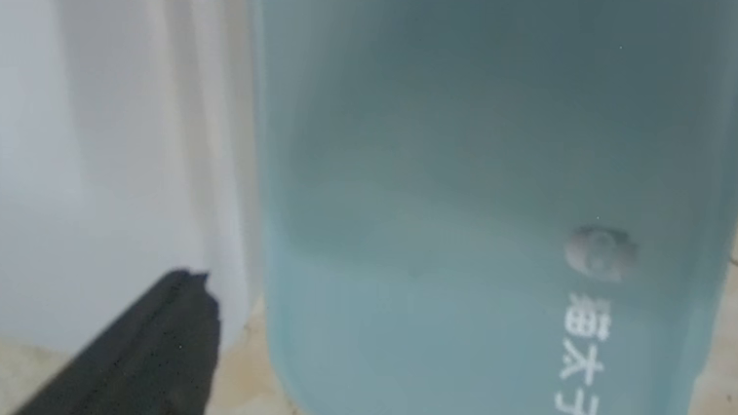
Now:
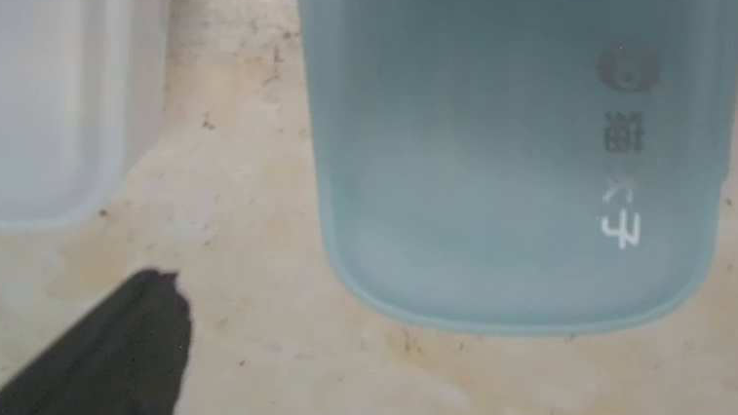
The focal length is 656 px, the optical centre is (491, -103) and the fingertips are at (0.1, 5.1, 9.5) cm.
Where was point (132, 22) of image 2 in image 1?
[235, 157]
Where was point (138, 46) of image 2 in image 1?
[245, 179]
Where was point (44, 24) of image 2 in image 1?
[154, 164]
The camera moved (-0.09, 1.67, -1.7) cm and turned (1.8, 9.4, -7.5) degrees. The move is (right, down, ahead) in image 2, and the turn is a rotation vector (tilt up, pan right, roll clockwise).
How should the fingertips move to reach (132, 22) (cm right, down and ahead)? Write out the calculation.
Same point in image 1: (235, 157)
Lens distortion: small
Without the rotation = (235, 157) rotated by (-1.8, -9.4, 7.5) degrees = (59, 159)
Shift in y = 159 − 22 = 137 px
Pixels from centre = 159 − (-103) = 262 px
Depth = (focal length × move down − pixels from centre × move ahead) / shift = (656 × 1.67 − 262 × (-1.7)) / 137 = (1095.52 − (-445.4)) / 137 = 1540.92 / 137 = 11.2 cm
Right of the camera = (x − centre x) × depth / focal length = (132 − 491) × 11.2 / 656 = -6.1 cm
Down from the camera = (y − centre y) × depth / focal length = (22 − (-103)) × 11.2 / 656 = 2.1 cm
From the fingertips = (right, down, depth) − fingertips = (-6.1, 2.1, 11.2) − (0.1, 5.1, 9.5) = (-6.2, -3.0, 1.7) cm
Between the fingers? no
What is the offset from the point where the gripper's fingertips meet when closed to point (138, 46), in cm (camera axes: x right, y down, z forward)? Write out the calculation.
Same point in image 1: (245, 179)
Lens distortion: small
Without the rotation = (245, 179) rotated by (-1.8, -9.4, 7.5) degrees = (67, 184)
Shift in y = 184 − 46 = 138 px
Pixels from centre = 184 − (-103) = 287 px
Depth = (focal length × move down − pixels from centre × move ahead) / shift = (656 × 1.67 − 287 × (-1.7)) / 138 = (1095.52 − (-487.9)) / 138 = 1583.42 / 138 = 11.5 cm
Right of the camera ≈ -6.2 cm
Down from the camera ≈ 2.4 cm
From the fingertips = (right, down, depth) − fingertips = (-6.2, 2.4, 11.5) − (0.1, 5.1, 9.5) = (-6.3, -2.7, 2.0) cm
Between the fingers? no
